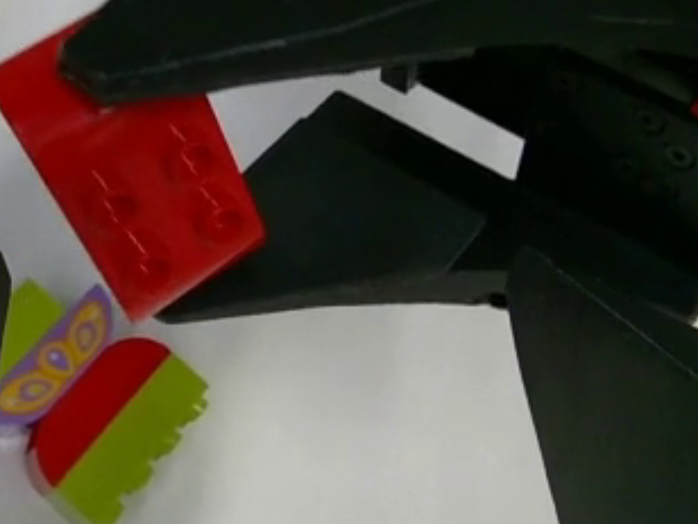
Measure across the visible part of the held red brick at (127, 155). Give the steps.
Actual size: about 3.1 cm
Opposite edges: (56, 201), (210, 104)
Size in pixels = sqrt((210 - 56)^2 + (201 - 104)^2) = 182 px
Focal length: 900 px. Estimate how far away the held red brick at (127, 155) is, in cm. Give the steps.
Depth = focal length * actual size / size in pixels = 900 * 3.1 / 182 = 15.3 cm
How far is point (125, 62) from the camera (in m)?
0.140
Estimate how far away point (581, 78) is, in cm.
18.5
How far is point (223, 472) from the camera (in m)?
0.347
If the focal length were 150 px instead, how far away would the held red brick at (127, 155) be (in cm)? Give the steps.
Depth = focal length * actual size / size in pixels = 150 * 3.1 / 182 = 2.6 cm
